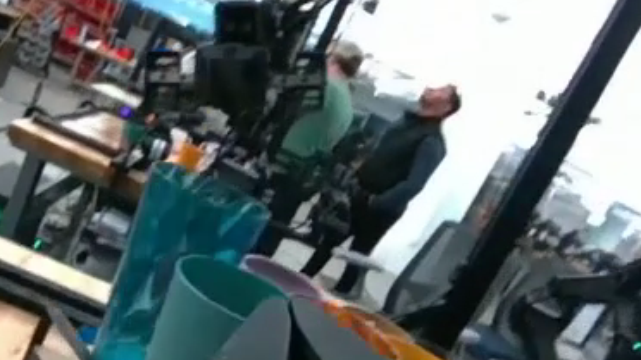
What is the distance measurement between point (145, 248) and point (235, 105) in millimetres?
243

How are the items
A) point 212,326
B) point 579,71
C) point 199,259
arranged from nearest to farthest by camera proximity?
point 212,326
point 199,259
point 579,71

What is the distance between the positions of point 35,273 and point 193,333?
565 mm

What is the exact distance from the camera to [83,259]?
2.468 m

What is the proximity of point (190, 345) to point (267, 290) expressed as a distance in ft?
0.236

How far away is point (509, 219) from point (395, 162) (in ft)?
9.051

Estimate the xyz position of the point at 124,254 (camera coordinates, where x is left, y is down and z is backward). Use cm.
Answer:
(14.3, 5.4, -39.1)

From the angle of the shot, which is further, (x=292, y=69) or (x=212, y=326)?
(x=292, y=69)

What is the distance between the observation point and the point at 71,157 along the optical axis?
162.1cm

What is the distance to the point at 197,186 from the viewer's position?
1.372ft

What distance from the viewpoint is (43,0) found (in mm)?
5149

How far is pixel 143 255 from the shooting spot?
378mm

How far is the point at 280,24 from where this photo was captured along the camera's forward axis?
61.2 cm

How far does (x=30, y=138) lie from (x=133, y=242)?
1429 mm

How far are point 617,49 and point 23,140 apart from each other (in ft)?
4.982

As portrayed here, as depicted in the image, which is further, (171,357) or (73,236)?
(73,236)

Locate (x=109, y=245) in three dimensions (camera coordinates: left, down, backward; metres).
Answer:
(1.029, 0.316, -2.595)

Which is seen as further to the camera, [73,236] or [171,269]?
[73,236]

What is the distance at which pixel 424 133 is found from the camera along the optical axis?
3.538 meters

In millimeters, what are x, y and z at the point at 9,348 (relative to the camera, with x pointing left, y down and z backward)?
(356, 192, -583)

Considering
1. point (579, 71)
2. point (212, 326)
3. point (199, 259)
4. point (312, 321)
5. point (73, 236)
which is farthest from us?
point (73, 236)

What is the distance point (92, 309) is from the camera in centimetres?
73.2

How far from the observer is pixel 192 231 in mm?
371
